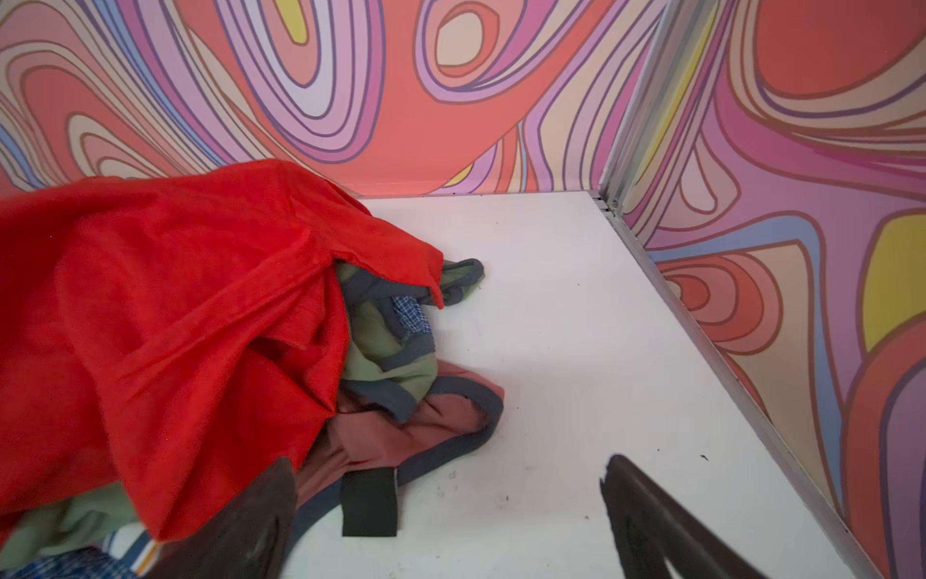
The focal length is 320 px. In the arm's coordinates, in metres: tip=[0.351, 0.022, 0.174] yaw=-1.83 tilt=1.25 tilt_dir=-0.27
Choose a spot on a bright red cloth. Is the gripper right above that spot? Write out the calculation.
Bright red cloth: pixel (149, 274)
Where the gripper would land: (438, 562)
Offset right in the picture ≈ -0.143 m
Offset up in the picture ≈ 0.088 m
Picture right, in the arm's axes = (cos(yaw), sin(yaw)) = (cos(-1.83), sin(-1.83)) = (-0.256, -0.967)
Picture up, in the arm's axes = (-sin(yaw), cos(yaw)) = (0.967, -0.256)
Move = offset right × picture right + offset up × picture up = -0.143 × (-0.256, -0.967) + 0.088 × (0.967, -0.256) = (0.122, 0.116) m
Goal = tip + move = (0.351, 0.022) + (0.122, 0.116) = (0.473, 0.138) m
Length of the move = √(0.122² + 0.116²) = 0.168 m
Lined up (within 0.02 m)? 0.168 ≥ 0.02, so no
